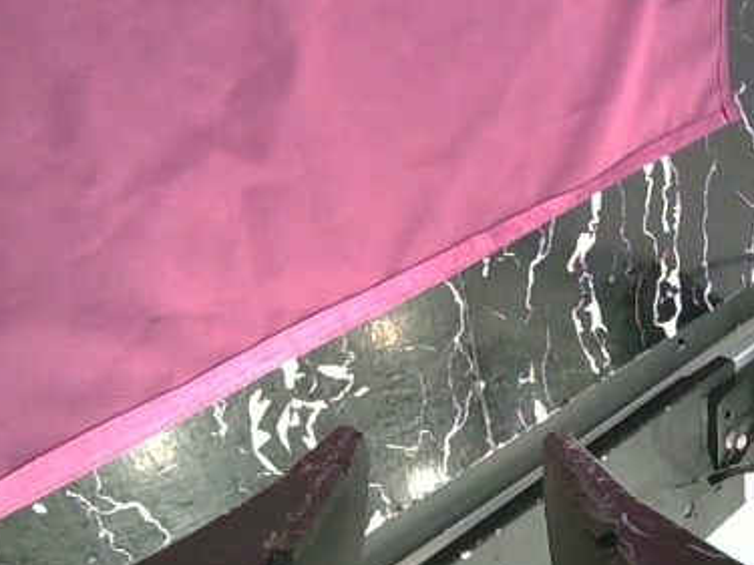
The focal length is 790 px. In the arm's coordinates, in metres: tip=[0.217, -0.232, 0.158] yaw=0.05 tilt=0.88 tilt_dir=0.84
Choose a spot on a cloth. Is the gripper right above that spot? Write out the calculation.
Cloth: pixel (169, 115)
Where the gripper would land: (170, 301)
Error right in the picture ≈ 0.005 m
Error up in the picture ≈ 0.059 m
Picture right, in the arm's axes = (cos(yaw), sin(yaw)) = (cos(0.05), sin(0.05)) = (0.999, 0.050)
Picture up, in the arm's axes = (-sin(yaw), cos(yaw)) = (-0.050, 0.999)
Move = error right * picture right + error up * picture up = 0.005 * (0.999, 0.050) + 0.059 * (-0.050, 0.999) = (0.002, 0.059) m
Target = tip + move = (0.217, -0.232) + (0.002, 0.059) = (0.219, -0.173) m
Length of the move = sqrt(0.002^2 + 0.059^2) = 0.059 m
Lined up (within 0.02 m)? 0.059 >= 0.02, so no
